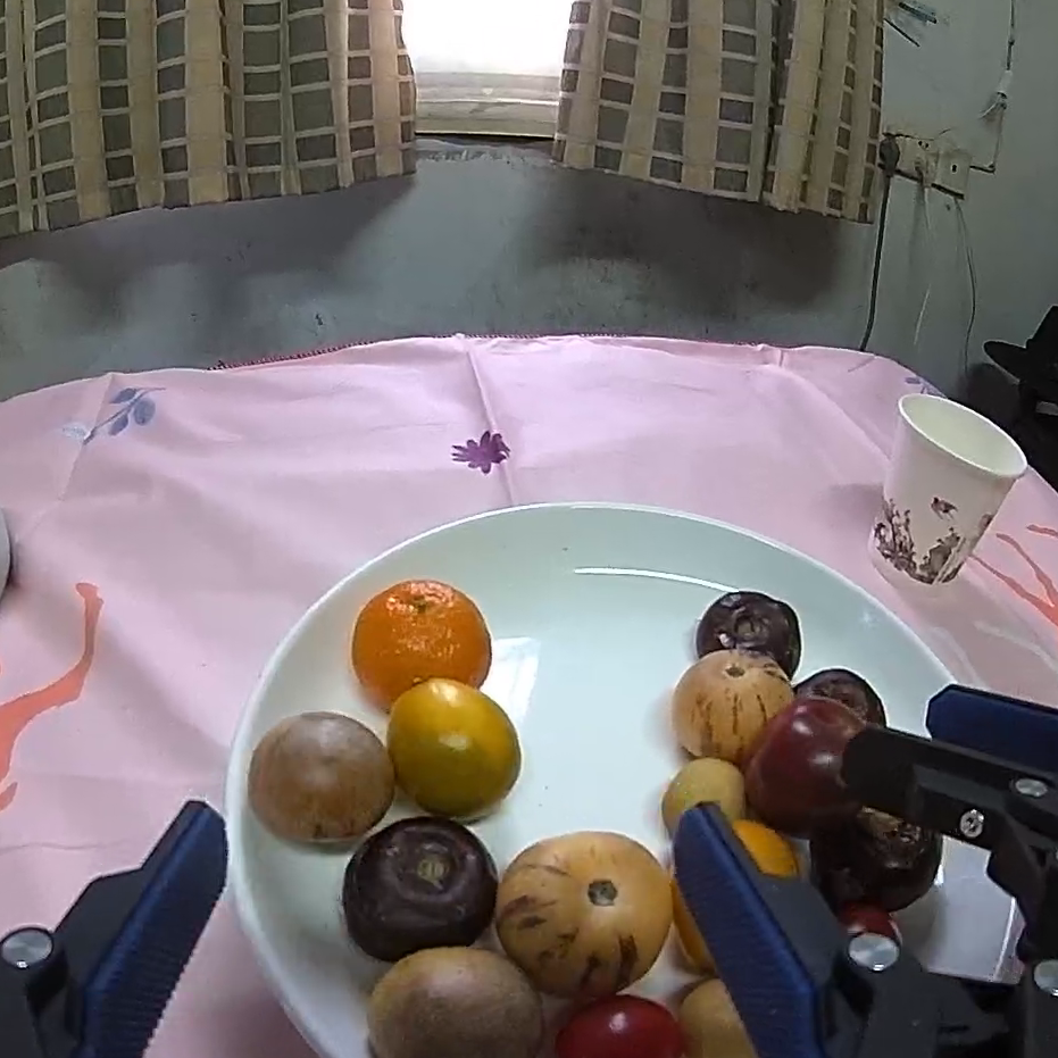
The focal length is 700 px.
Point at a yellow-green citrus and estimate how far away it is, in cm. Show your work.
Pixel: (451, 749)
Edges: (433, 677), (474, 817)
Apparent span = sqrt((474 - 433)^2 + (817 - 677)^2) = 146 px
Real span ≈ 4.2 cm
Depth = focal length * real span / apparent span = 700 * 4.2 / 146 = 20.1 cm
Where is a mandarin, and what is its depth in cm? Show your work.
Pixel: (421, 641)
Edges: (350, 658), (486, 622)
Apparent span = sqrt((486 - 350)^2 + (658 - 622)^2) = 141 px
Real span ≈ 4.5 cm
Depth = focal length * real span / apparent span = 700 * 4.5 / 141 = 22.3 cm
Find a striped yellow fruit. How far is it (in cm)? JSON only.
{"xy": [585, 914], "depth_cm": 15.2}
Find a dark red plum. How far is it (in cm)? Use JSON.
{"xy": [801, 766], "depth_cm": 16.7}
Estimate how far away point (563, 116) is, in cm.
61.0
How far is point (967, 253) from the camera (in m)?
0.830
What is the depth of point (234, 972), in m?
0.173
